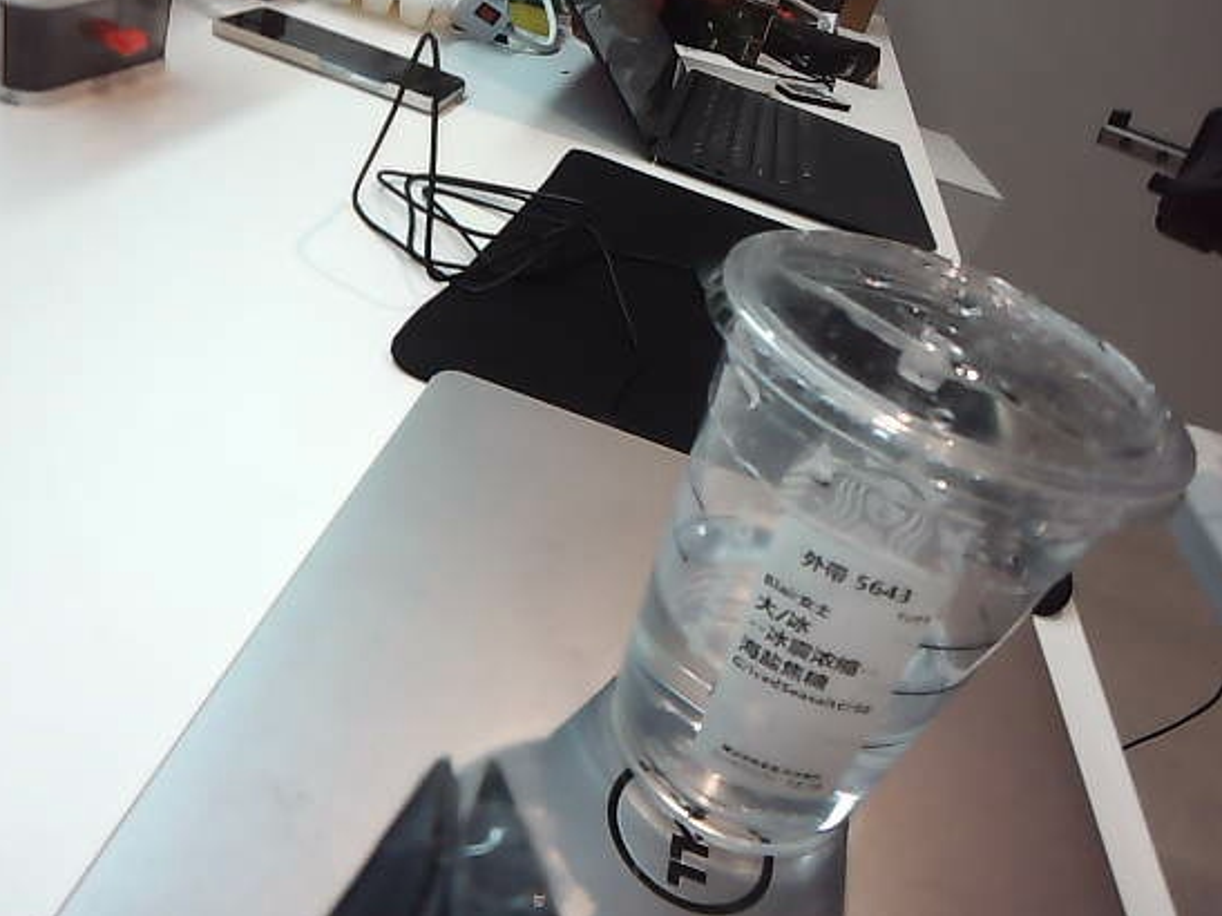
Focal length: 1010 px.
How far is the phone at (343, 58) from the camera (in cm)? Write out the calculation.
Physical size ≈ 16.8 cm
Edges: (225, 15), (458, 100)
Apparent size = sqrt((458 - 225)^2 + (100 - 15)^2) = 248 px
Distance = focal length * physical size / apparent size = 1010 * 16.8 / 248 = 68.4 cm
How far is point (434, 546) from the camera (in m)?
0.292
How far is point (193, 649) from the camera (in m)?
0.262
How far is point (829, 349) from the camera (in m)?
0.178
